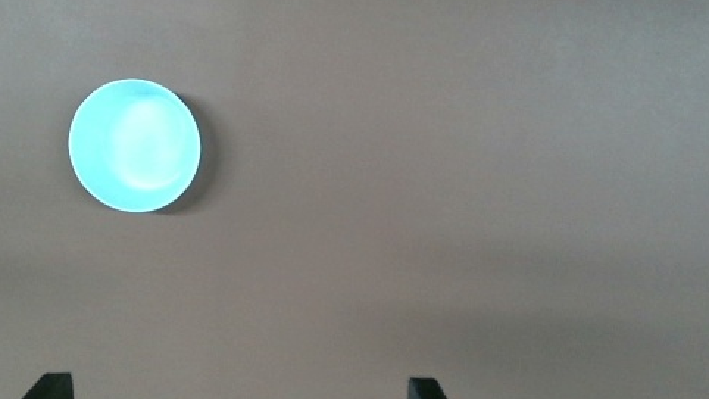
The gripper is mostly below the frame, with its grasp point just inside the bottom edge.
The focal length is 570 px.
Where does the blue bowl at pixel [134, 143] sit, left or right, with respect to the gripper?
left
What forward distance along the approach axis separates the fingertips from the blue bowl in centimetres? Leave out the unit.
39.6
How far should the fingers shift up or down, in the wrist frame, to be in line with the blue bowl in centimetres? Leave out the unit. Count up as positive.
5.3
